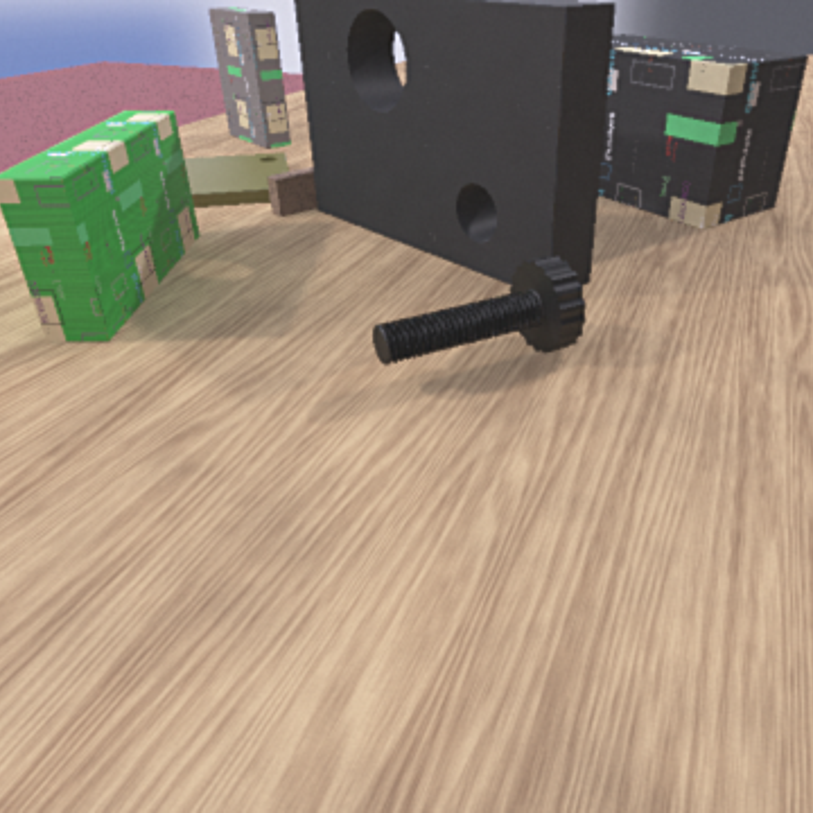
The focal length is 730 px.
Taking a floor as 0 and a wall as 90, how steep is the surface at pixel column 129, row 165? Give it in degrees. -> 90
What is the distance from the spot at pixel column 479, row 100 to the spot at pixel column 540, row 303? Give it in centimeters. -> 11.1
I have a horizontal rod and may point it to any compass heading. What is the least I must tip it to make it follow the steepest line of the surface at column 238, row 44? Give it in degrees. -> 90
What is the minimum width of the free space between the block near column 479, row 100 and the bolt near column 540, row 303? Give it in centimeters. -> 3.0
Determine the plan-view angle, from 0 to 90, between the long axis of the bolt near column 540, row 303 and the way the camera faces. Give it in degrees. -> 67
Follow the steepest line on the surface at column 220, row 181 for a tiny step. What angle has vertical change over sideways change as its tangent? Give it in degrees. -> 1
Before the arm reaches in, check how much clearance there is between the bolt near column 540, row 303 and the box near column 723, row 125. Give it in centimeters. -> 17.3
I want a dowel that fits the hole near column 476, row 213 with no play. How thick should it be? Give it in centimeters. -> 2.9
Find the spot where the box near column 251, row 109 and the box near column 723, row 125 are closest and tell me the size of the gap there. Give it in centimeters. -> 22.6
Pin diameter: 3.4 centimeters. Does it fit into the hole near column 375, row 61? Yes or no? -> yes
